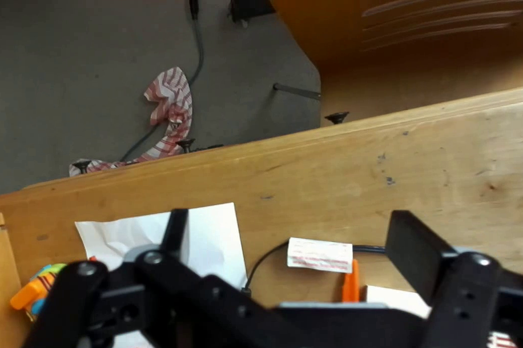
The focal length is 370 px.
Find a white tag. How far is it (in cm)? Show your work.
Location: (321, 255)
Edge pixels: (287, 251), (352, 258)
Apparent size = sqrt((352 - 287)^2 + (258 - 251)^2) = 65 px
Actual size ≈ 6.5 cm
Depth = focal length * actual size / apparent size = 370 * 6.5 / 65 = 37.0 cm
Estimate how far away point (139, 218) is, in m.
0.447
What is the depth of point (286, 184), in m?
0.411
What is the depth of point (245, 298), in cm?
8.9
